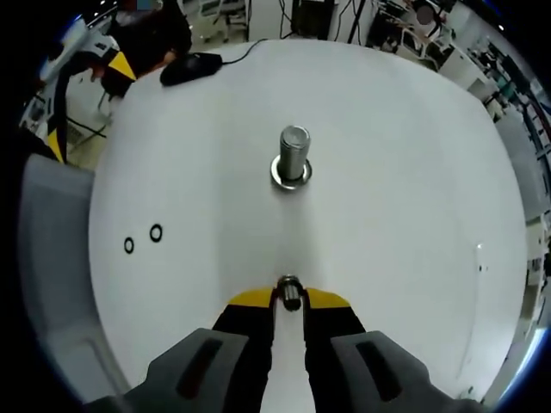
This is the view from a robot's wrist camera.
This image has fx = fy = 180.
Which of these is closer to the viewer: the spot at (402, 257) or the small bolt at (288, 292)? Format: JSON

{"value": "small bolt at (288, 292)"}

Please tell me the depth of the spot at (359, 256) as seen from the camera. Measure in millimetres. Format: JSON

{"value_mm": 153}

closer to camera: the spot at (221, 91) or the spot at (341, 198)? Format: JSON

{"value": "spot at (341, 198)"}

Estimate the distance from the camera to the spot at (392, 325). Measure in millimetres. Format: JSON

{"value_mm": 136}

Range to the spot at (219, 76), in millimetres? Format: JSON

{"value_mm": 204}

